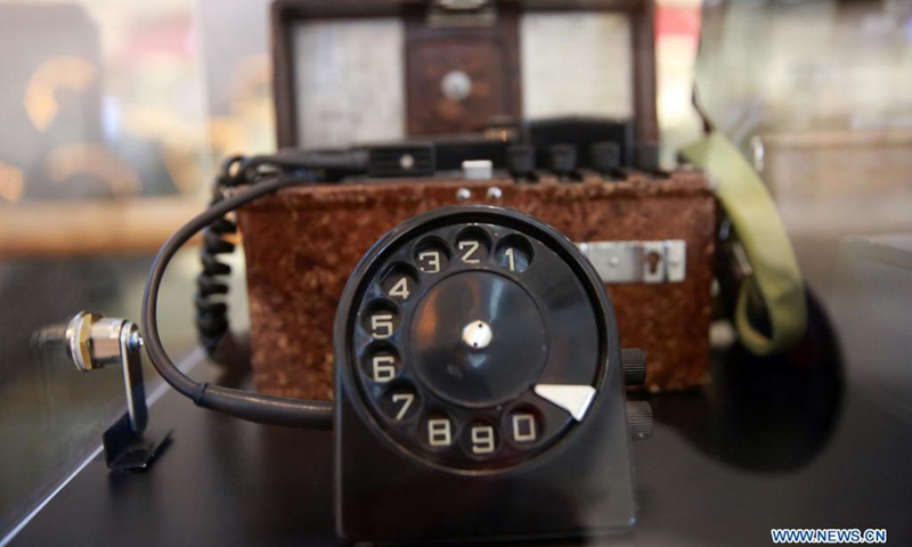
The true length of the brown textured case, not its pixel size, is 226 mm.
The depth at the brown textured case is 388 mm.
The z-distance from the camera to the green fabric strap is 404 mm.
